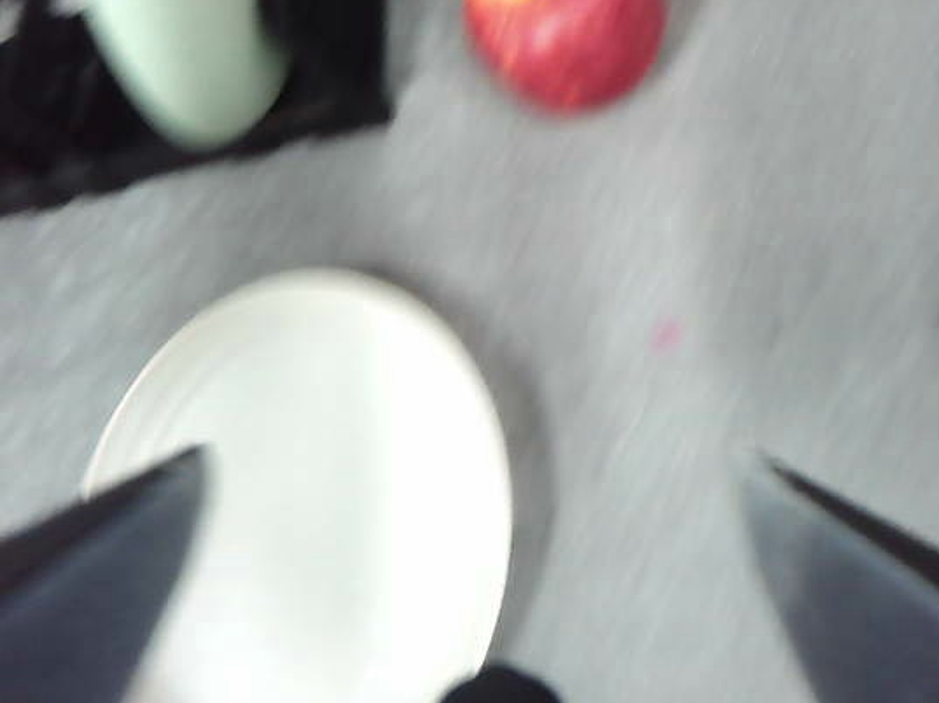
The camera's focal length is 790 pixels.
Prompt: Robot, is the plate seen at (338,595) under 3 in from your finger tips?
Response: no

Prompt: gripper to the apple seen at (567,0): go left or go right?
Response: right

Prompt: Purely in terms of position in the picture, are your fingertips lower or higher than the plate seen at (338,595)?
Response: higher

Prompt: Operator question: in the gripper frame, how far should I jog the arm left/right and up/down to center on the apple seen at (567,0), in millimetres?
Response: right: 27 mm; up: 74 mm

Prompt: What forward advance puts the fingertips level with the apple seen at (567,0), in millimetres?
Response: 177 mm

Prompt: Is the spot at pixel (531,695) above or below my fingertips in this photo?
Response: below

